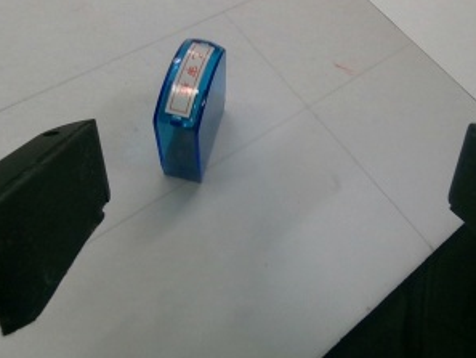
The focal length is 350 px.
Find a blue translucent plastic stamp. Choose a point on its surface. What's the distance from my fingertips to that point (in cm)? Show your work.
Where the fingertips would meet: pixel (270, 150), depth ≈ 10.8 cm
Blue translucent plastic stamp: pixel (189, 106), depth ≈ 13.9 cm
Forward = object depth − fingertip depth = 13.9 − 10.8 = 3.1 cm
Right of the fingertips ≈ -3.1 cm
Down from the fingertips ≈ -1.9 cm
Straight-line distance = √(forward² + right² + down²) = √(3.1² + (-3.1)² + (-1.9)²) = 4.8 cm
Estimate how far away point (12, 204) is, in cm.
5.9
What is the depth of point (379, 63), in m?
0.234
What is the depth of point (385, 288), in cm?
17.3
